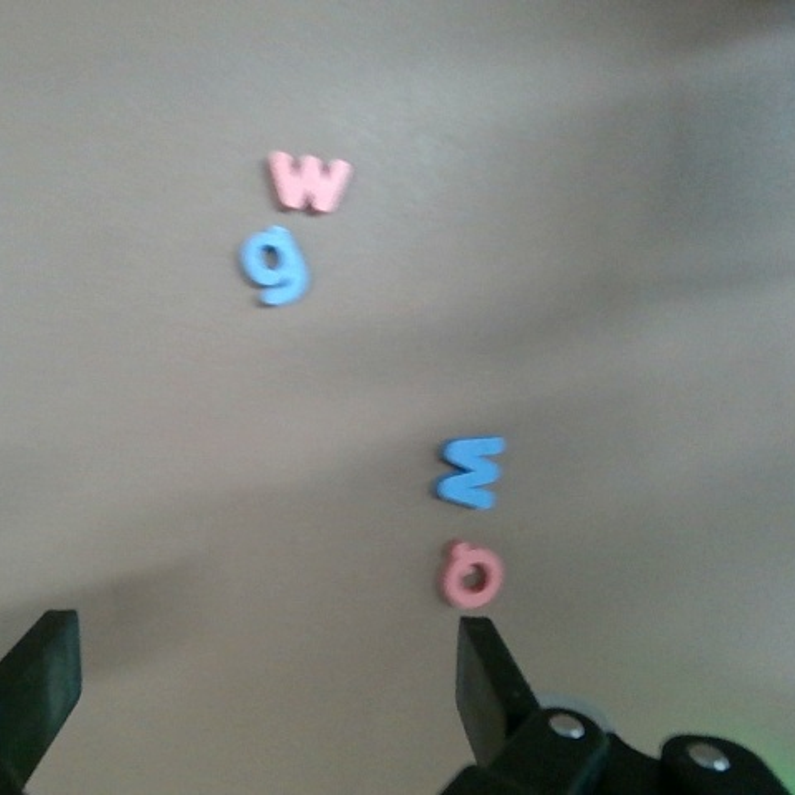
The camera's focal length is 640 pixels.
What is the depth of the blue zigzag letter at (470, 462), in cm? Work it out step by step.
True size ≈ 3.5 cm
Edge pixels: (463, 504), (475, 438)
Apparent size = √((475 − 463)² + (504 − 438)²) = 67 px
Distance = focal length × true size / apparent size = 640 × 3.5 / 67 = 33.4 cm
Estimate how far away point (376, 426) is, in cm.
32.3
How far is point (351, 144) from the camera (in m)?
0.302
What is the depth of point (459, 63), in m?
0.312
